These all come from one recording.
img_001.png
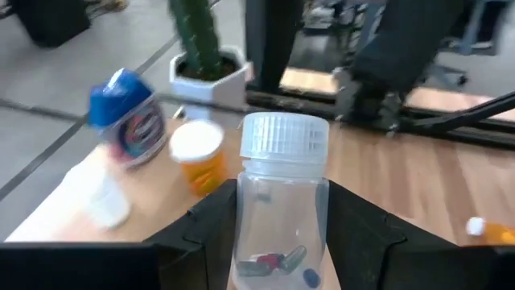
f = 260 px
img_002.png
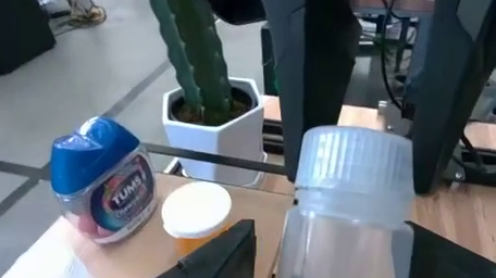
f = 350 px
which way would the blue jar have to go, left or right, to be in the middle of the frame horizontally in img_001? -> right
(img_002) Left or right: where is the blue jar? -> left
